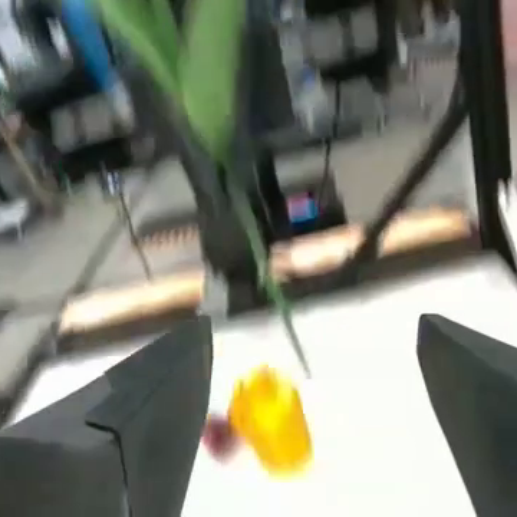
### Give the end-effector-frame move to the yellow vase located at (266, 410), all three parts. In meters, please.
left 0.017 metres; down 0.222 metres; forward 0.266 metres

